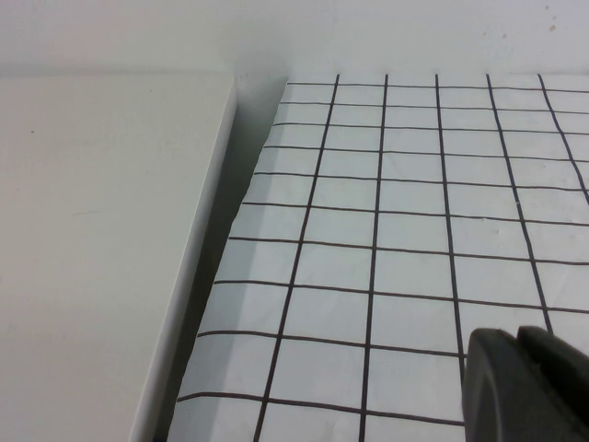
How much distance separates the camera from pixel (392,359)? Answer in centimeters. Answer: About 30 centimetres.
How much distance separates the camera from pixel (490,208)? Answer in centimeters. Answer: About 39 centimetres.
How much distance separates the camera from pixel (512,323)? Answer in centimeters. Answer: About 31 centimetres.
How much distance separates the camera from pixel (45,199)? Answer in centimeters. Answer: About 43 centimetres.
